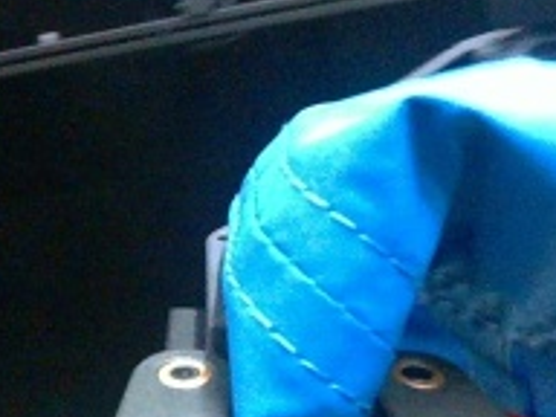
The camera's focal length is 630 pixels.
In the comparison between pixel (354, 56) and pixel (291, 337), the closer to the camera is pixel (291, 337).
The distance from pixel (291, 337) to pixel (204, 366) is 19 mm.
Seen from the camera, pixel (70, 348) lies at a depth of 1432 mm.
